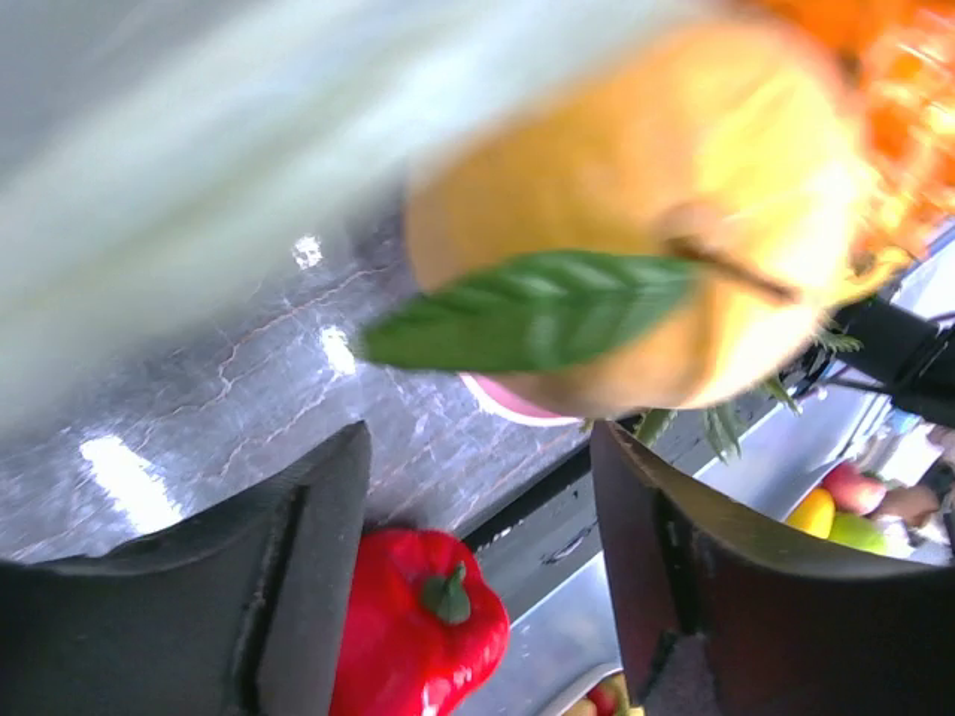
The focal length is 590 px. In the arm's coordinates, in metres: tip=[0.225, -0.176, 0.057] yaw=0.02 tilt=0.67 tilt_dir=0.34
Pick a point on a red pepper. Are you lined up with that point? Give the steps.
Red pepper: pixel (426, 625)
Where the gripper would land if it went straight down: (373, 329)
Offset right in the image ~ -0.017 m, ignoring height (the point only appears right of the landing spot because of the viewpoint)
Offset up in the image ~ -0.097 m
Image right, in the arm's axes = (cos(yaw), sin(yaw)) = (cos(0.02), sin(0.02)) = (1.000, 0.020)
Image up, in the arm's axes = (-sin(yaw), cos(yaw)) = (-0.020, 1.000)
Move = offset right * image right + offset up * image up = -0.017 * (1.000, 0.020) + (-0.097) * (-0.020, 1.000) = (-0.015, -0.097) m
Target = tip + move = (0.225, -0.176) + (-0.015, -0.097) = (0.210, -0.273) m
Length of the move = sqrt((-0.015)**2 + (-0.097)**2) = 0.098 m
Lined up (within 0.02 m)? 0.098 >= 0.02, so no
